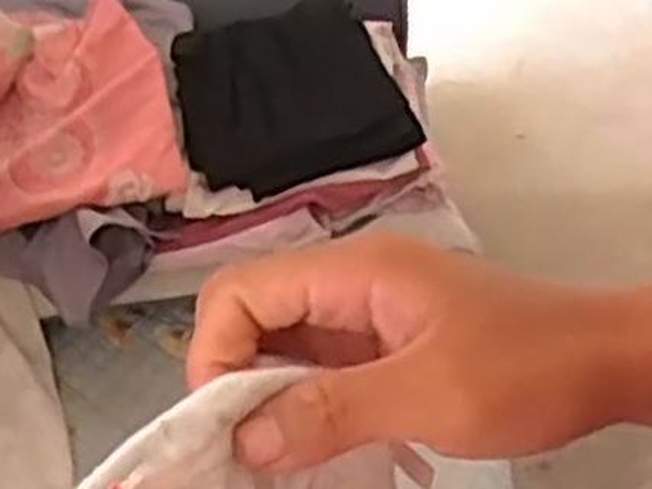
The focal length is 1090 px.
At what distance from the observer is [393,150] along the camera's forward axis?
1.10 m

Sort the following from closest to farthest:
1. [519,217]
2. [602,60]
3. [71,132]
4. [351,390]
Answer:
1. [351,390]
2. [71,132]
3. [519,217]
4. [602,60]

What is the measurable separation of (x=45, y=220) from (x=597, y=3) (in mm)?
1342

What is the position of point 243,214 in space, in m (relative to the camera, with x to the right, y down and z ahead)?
(-0.081, -0.029, 1.074)

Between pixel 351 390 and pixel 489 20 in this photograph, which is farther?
pixel 489 20

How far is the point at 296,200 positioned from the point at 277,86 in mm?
132

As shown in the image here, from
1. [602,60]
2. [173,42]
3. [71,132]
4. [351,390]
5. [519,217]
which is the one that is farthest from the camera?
[602,60]

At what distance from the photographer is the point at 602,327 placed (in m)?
0.29

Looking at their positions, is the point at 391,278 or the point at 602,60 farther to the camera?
the point at 602,60

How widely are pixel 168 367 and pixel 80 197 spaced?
237mm

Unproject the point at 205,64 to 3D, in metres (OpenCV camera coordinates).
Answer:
(-0.125, -0.186, 1.129)

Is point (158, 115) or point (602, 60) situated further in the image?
point (602, 60)

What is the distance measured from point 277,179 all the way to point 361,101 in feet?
0.41

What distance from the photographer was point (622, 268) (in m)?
1.68

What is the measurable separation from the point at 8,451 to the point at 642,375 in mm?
887

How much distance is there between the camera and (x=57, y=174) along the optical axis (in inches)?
41.29

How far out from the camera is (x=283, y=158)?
42.80 inches

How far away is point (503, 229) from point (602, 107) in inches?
11.07

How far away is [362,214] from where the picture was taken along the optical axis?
1.10m

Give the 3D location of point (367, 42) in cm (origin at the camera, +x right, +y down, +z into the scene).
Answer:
(4.5, -22.1, 118.8)

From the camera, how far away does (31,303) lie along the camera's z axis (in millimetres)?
1107

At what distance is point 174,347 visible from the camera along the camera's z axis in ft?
3.84

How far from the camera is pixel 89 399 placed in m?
1.12
